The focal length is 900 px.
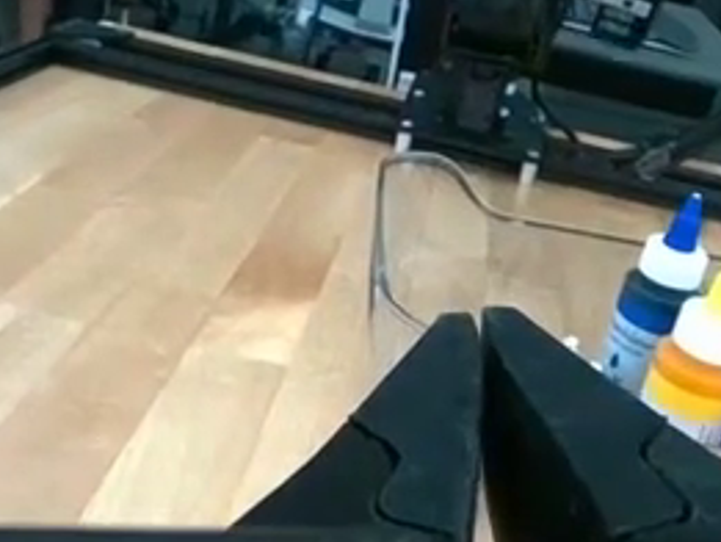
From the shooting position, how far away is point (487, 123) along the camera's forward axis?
77.4cm

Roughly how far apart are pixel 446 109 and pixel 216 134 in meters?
0.200

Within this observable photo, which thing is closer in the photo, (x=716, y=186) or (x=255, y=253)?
(x=255, y=253)

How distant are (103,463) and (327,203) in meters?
0.318

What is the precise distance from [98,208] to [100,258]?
2.51 inches

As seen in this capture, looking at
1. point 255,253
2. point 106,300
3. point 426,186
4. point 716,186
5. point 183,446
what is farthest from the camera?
point 716,186

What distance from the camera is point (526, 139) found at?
782 mm

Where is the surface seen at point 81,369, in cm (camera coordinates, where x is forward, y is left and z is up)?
(40.6, 12.3, -4.2)

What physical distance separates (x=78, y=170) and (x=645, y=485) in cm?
57.9

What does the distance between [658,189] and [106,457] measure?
596mm

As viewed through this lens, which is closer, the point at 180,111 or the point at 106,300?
the point at 106,300

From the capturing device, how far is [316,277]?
53.2cm

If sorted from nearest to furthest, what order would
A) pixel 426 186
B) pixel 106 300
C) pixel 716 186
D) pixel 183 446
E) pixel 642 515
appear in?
pixel 642 515
pixel 183 446
pixel 106 300
pixel 426 186
pixel 716 186

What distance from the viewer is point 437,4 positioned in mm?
576

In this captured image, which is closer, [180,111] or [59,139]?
[59,139]

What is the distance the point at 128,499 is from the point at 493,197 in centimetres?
45.2

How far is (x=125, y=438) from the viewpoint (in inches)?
14.62

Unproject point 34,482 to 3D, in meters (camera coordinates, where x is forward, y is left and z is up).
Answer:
(0.339, 0.119, -0.076)

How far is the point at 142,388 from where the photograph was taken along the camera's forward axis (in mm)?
402

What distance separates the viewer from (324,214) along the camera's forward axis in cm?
61.7

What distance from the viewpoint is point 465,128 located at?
77.3cm

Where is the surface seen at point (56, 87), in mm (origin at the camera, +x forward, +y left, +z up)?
(742, 251, 153)

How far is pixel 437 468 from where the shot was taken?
2.64 inches
